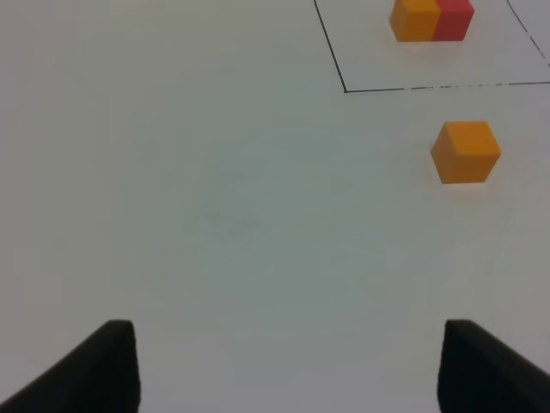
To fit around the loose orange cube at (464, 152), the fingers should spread 6 centimeters.
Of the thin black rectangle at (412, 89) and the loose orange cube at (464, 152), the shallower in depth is the loose orange cube.
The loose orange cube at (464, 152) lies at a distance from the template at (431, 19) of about 21 centimeters.
